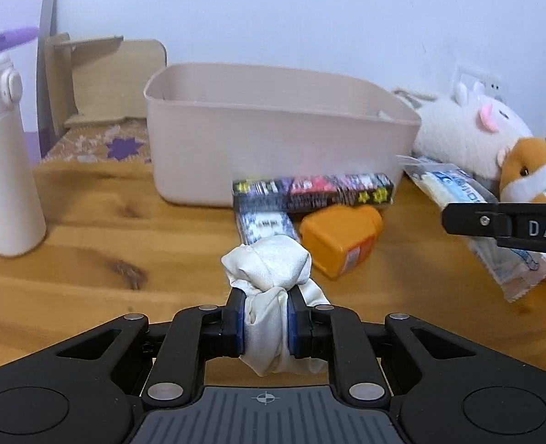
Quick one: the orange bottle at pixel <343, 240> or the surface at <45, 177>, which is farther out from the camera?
The surface at <45, 177> is deeper.
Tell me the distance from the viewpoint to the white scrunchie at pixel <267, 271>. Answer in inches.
Its depth is about 5.4 inches.
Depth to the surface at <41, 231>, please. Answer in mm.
It's about 278 millimeters away.
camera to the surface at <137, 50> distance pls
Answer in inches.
18.4 inches, roughly.
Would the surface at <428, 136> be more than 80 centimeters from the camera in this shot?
No
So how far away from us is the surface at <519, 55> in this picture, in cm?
Somewhere near 57.5 centimeters.
